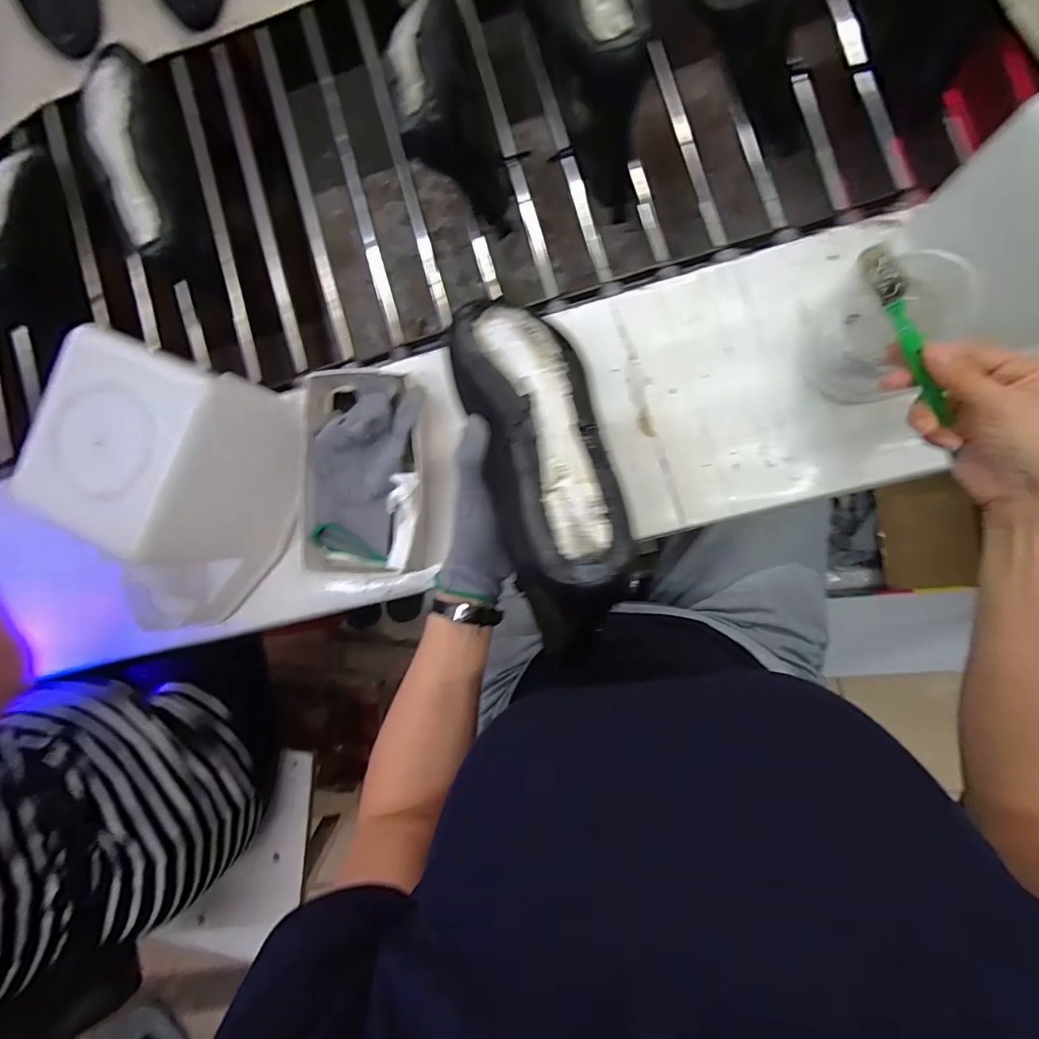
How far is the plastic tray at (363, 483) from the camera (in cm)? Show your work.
Opposite edges: (365, 369), (363, 571)
Physical size across the line of sight ≈ 19.1 cm
Size in the image = √((365 - 363)² + (571 - 369)²) = 202 px
Focal length ≈ 490 px
Depth = focal length · physical size / size in the image = 490 · 19.1 / 202 = 46.3 cm
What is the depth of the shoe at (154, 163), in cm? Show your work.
Opposite edges: (110, 46), (188, 282)
Physical size across the line of sight ≈ 28.1 cm
Size in the image = √((188 - 110)² + (282 - 46)²) = 249 px
Depth = focal length · physical size / size in the image = 490 · 28.1 / 249 = 55.3 cm
